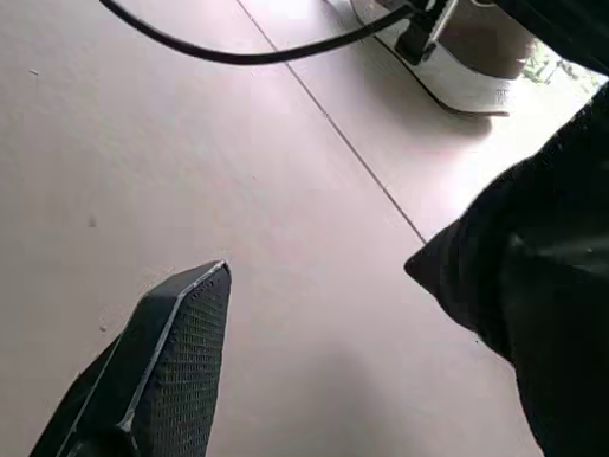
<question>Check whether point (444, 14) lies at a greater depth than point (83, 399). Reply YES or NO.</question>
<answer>YES</answer>
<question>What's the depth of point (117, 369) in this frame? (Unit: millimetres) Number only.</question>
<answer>63</answer>
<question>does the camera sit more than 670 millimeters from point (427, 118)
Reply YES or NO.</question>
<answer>NO</answer>
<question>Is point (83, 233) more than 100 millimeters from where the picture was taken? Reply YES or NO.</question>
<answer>YES</answer>
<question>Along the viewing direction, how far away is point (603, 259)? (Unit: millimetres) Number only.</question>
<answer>101</answer>
